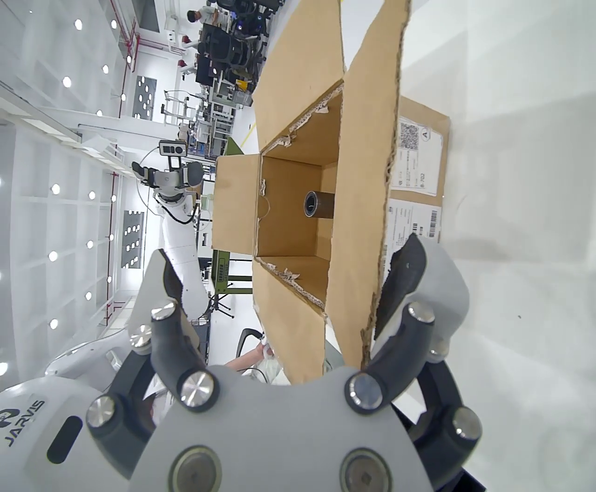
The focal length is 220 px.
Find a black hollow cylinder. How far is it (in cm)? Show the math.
Pixel: (319, 204)
Endpoints: (318, 217), (320, 191)
Span in pixels = √((320 - 318)² + (217 - 191)²) = 26 px
Real span ≈ 4.9 cm
Depth = focal length · real span / span in pixels = 220 · 4.9 / 26 = 41.5 cm
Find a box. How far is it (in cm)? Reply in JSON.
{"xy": [328, 125], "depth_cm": 30.0}
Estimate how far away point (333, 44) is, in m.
0.200
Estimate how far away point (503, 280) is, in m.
0.210
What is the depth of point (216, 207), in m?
0.521
